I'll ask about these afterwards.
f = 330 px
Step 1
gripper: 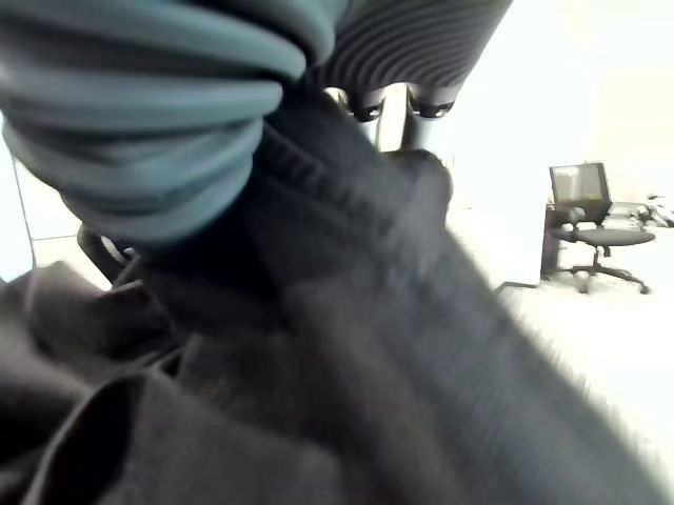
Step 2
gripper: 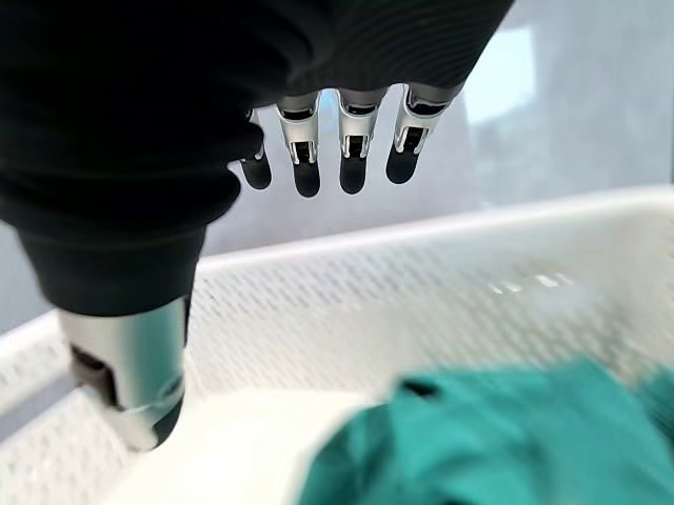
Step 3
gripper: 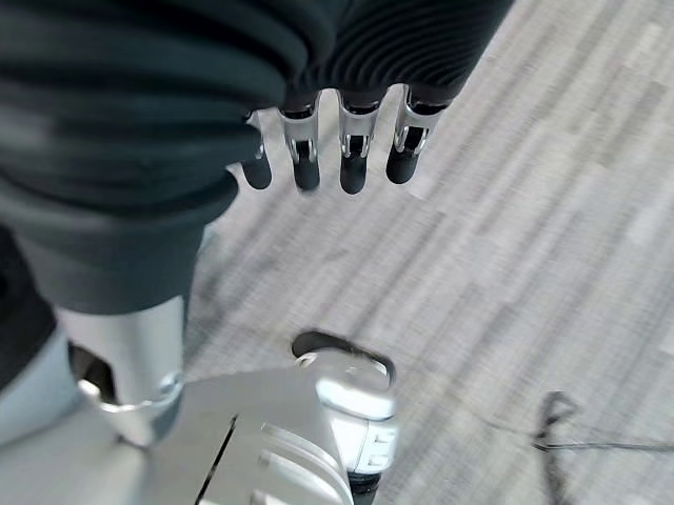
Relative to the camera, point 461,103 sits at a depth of 65.2 centimetres.
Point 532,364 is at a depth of 58.6 centimetres.
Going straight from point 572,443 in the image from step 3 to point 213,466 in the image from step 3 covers 67.9 centimetres.
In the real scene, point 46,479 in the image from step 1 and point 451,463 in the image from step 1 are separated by 10.4 centimetres, point to point.
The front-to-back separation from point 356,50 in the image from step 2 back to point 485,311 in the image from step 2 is 20.7 centimetres.
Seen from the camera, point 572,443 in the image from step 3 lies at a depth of 56.8 centimetres.
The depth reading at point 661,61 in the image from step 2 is 39.2 centimetres.
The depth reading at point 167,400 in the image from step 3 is 9.5 centimetres.
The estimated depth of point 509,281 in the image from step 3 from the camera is 60.5 centimetres.
